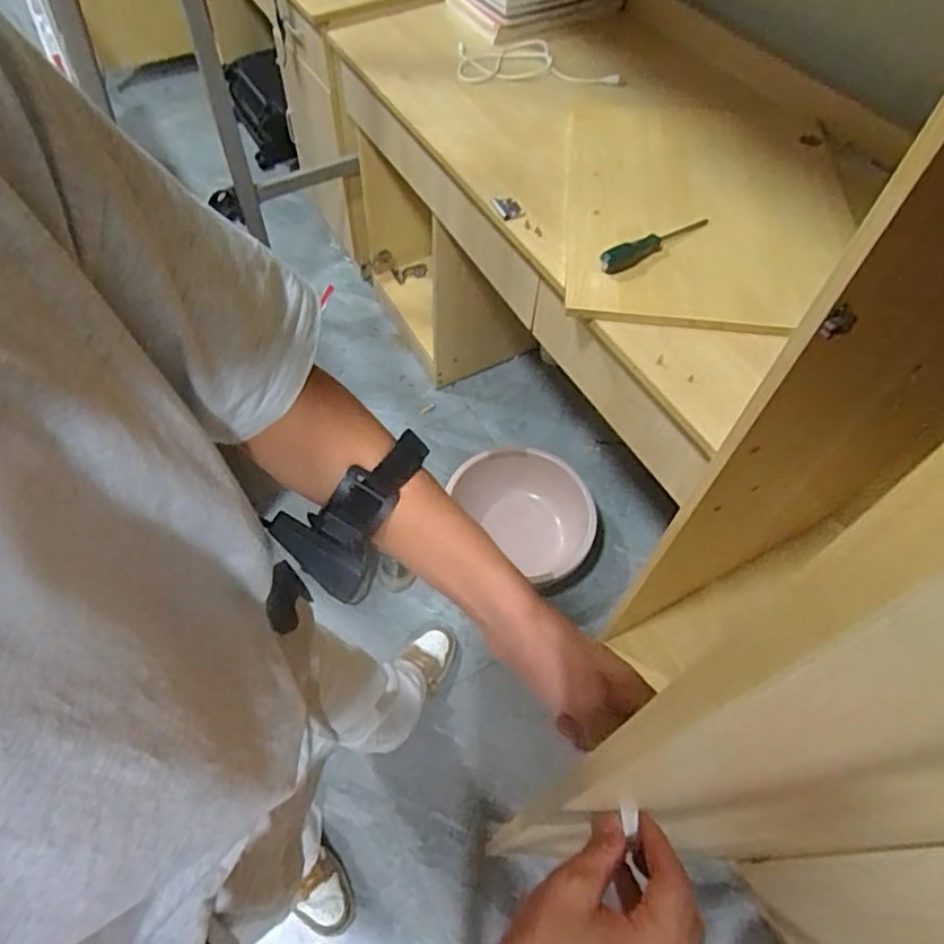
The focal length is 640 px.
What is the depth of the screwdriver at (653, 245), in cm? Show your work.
Edge pixels: (600, 264), (708, 222)
Actual span across the line of sight ≈ 16.1 cm
Span in the image = √((708 − 600)² + (264 − 222)²) = 116 px
Distance from the camera = focal length × actual span ÷ span in the image = 640 × 16.1 ÷ 116 = 88.8 cm
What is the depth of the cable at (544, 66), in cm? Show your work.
Edge pixels: (455, 72), (622, 76)
Actual span across the line of sight ≈ 31.3 cm
Span in the image = √((622 − 455)² + (76 − 72)²) = 167 px
Distance from the camera = focal length × actual span ÷ span in the image = 640 × 31.3 ÷ 167 = 120.0 cm
